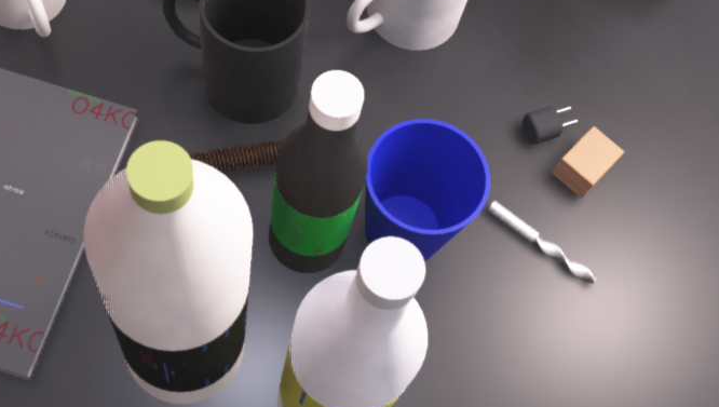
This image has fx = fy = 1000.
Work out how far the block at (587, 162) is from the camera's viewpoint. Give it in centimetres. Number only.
80.2

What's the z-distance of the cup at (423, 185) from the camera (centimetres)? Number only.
77.9

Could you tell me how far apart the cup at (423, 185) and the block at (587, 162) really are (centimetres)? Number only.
13.5

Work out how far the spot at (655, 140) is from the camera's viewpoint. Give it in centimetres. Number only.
85.1

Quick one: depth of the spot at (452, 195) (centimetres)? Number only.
75.8

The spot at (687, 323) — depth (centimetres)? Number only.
79.0

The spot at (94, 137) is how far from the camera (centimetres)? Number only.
77.1

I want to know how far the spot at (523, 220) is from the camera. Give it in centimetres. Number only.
79.6

